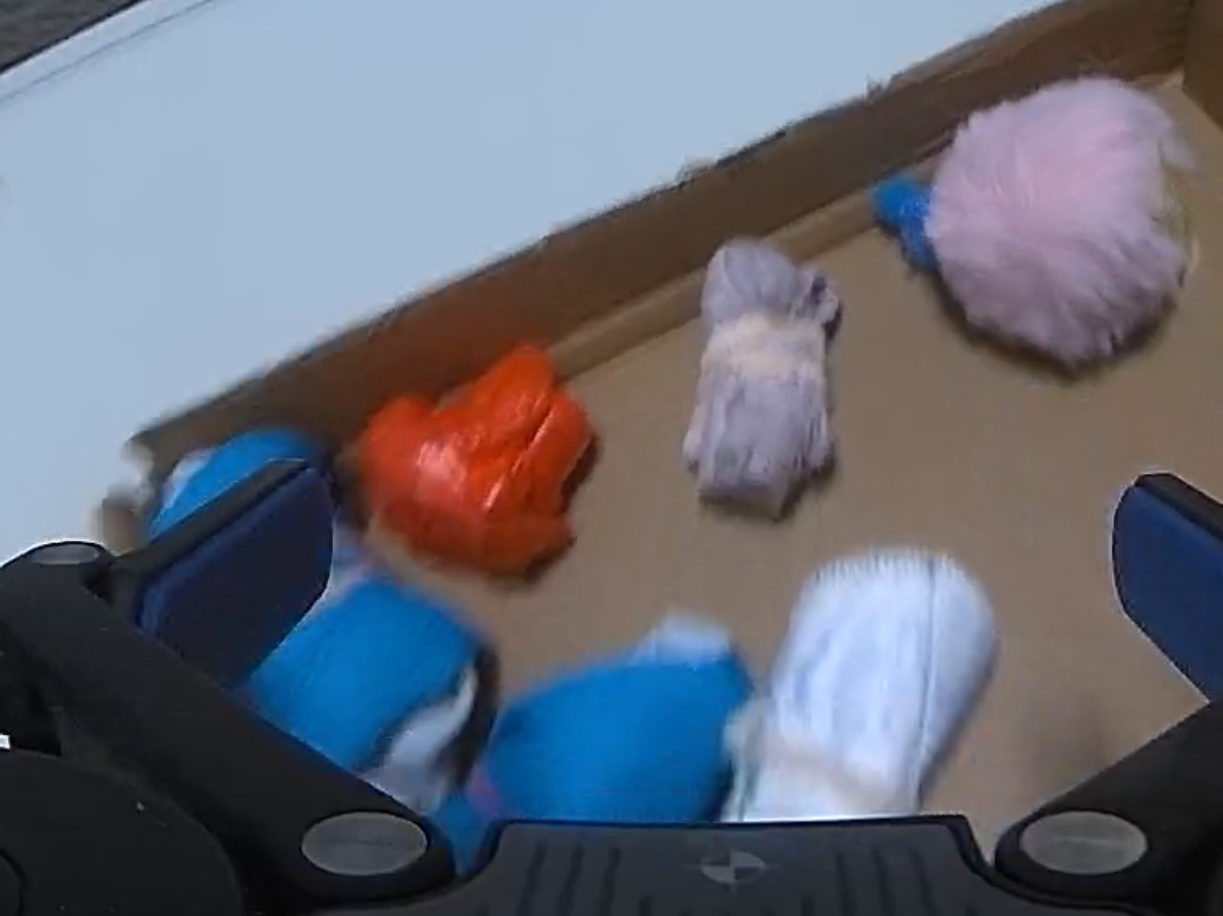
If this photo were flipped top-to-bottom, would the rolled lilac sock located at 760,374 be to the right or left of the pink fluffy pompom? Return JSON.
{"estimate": "left"}
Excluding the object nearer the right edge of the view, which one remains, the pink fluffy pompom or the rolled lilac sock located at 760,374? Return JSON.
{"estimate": "the rolled lilac sock"}
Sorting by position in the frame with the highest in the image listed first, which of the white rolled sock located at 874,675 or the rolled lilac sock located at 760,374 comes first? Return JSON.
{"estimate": "the rolled lilac sock"}
